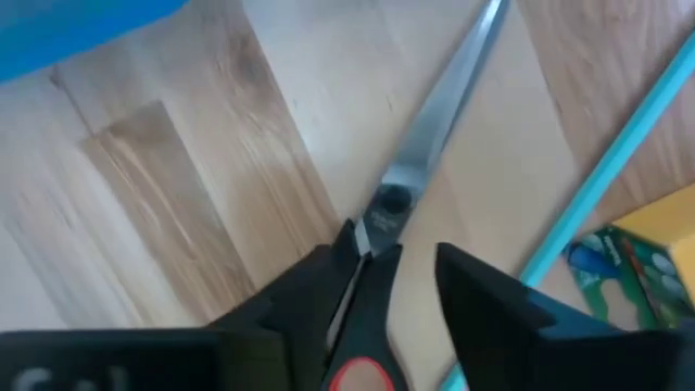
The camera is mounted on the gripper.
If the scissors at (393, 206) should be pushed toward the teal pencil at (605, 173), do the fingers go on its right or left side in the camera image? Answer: left
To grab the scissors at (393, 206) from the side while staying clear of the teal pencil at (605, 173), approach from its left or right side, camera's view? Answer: left
